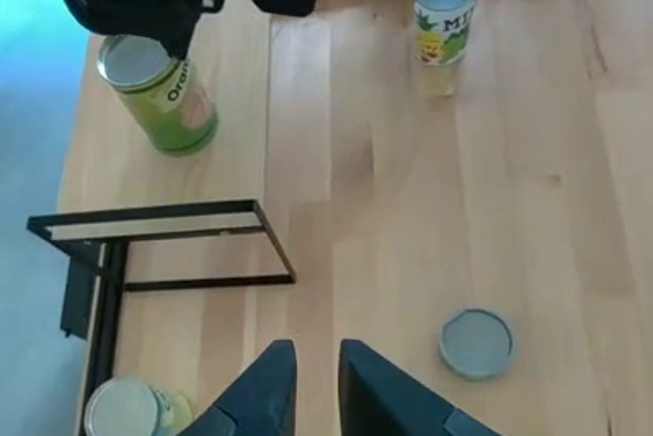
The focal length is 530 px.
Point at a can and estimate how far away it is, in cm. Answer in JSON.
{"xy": [155, 82], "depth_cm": 39.6}
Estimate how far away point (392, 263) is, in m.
0.550
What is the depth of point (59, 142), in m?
1.834
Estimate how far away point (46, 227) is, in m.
0.457
